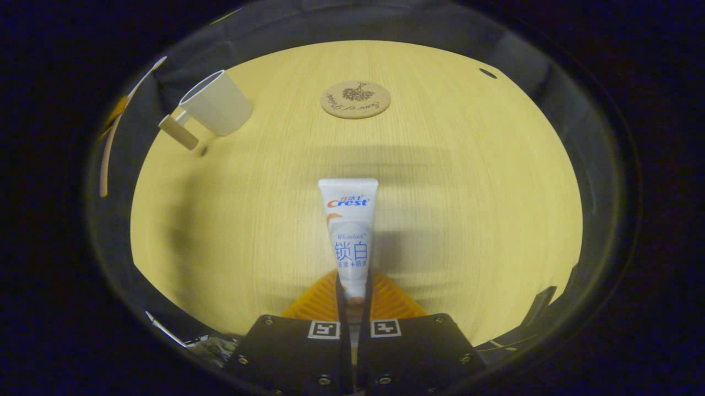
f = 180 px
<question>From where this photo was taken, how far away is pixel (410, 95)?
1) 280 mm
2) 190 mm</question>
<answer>2) 190 mm</answer>
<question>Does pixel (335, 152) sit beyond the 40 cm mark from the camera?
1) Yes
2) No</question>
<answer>2) No</answer>
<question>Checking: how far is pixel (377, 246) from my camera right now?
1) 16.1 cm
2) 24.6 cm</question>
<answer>1) 16.1 cm</answer>
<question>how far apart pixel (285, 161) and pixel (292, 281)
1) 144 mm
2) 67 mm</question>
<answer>1) 144 mm</answer>
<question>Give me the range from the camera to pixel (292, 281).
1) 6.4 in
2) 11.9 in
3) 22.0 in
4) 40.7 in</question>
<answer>1) 6.4 in</answer>
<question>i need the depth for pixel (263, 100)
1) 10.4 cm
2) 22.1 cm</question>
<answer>2) 22.1 cm</answer>
